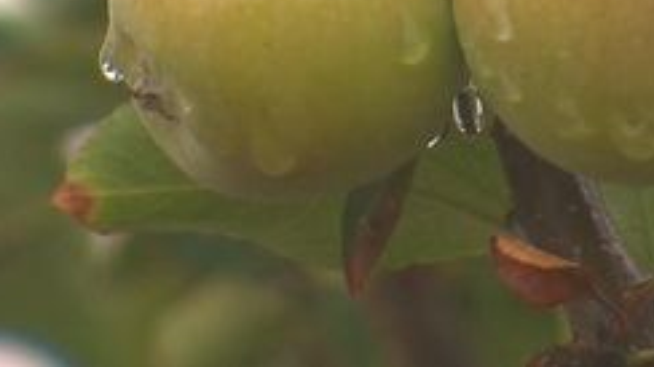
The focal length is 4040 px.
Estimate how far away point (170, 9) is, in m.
0.64
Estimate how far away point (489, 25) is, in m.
0.62
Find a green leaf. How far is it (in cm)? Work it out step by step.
Pixel: (282, 229)
Edge pixels: (62, 186), (502, 218)
Span in the image = √((502 - 62)² + (218 - 186)²) = 441 px
True span ≈ 7.9 cm
Depth = focal length × true span / span in the image = 4040 × 7.9 / 441 = 72.4 cm
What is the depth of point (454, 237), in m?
0.72
